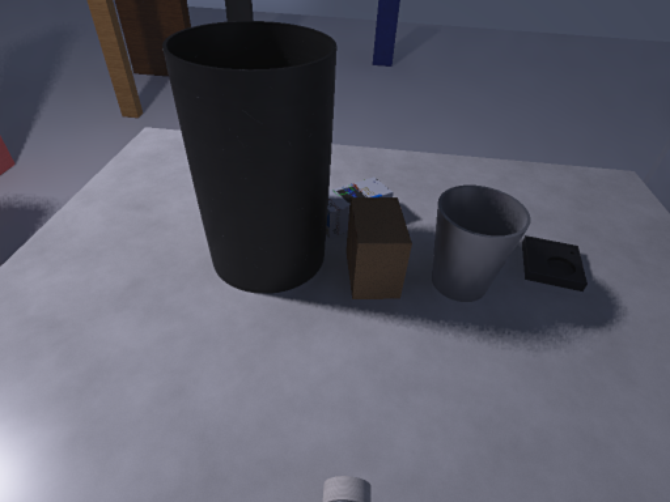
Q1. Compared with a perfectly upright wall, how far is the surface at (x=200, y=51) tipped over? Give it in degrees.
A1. 0°

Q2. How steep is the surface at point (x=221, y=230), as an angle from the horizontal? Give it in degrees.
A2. 88°

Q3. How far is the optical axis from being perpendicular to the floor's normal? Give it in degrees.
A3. 41°

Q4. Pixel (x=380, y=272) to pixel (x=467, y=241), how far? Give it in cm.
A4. 8.3 cm

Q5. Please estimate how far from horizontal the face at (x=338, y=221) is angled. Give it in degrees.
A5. 90°

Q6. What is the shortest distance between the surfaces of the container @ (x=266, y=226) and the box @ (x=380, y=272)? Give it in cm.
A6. 2.2 cm

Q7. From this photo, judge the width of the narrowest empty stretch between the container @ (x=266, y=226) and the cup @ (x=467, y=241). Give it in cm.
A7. 10.2 cm

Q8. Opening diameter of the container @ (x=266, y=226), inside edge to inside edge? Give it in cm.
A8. 12.4 cm

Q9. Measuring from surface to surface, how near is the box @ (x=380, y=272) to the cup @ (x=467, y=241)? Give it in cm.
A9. 2.8 cm

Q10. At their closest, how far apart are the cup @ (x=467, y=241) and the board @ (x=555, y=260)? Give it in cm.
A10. 4.2 cm

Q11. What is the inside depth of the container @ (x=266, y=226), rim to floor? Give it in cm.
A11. 21.2 cm

